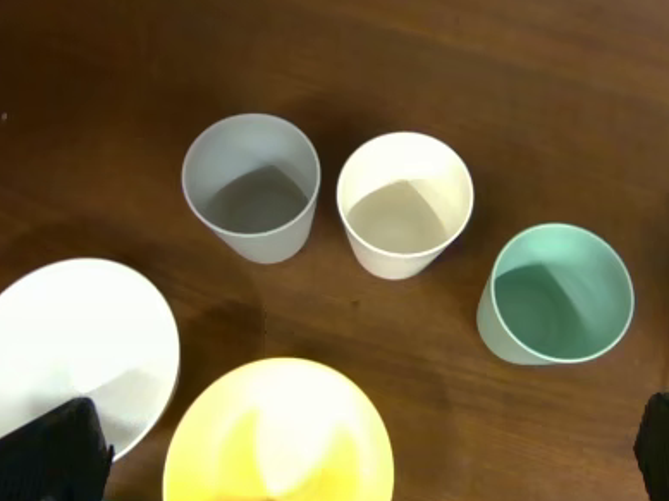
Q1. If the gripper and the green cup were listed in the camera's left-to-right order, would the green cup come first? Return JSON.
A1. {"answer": "no"}

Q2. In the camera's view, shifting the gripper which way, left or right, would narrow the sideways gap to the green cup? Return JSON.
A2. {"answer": "right"}

